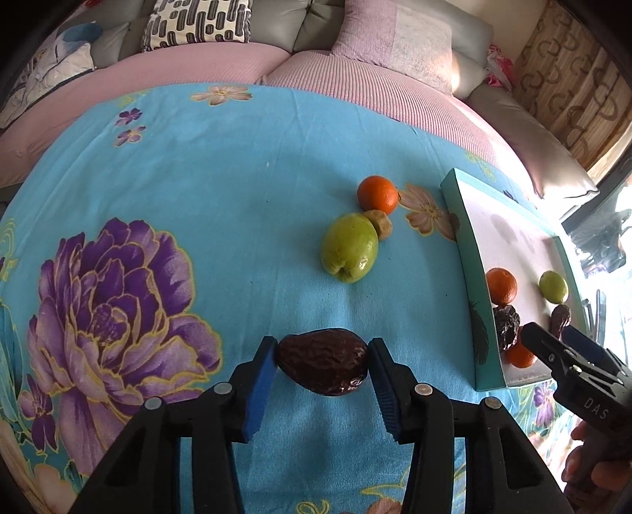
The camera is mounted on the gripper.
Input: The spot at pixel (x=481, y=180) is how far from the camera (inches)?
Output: 11.7 inches
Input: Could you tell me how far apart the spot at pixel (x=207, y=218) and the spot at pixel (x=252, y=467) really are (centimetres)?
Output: 16.4 centimetres
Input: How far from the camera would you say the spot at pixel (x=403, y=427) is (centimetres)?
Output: 6.2 centimetres
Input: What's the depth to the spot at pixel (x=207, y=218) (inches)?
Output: 6.3 inches
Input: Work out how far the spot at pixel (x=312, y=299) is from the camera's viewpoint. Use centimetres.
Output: 15.2 centimetres
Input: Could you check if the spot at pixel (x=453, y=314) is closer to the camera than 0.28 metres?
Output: Yes
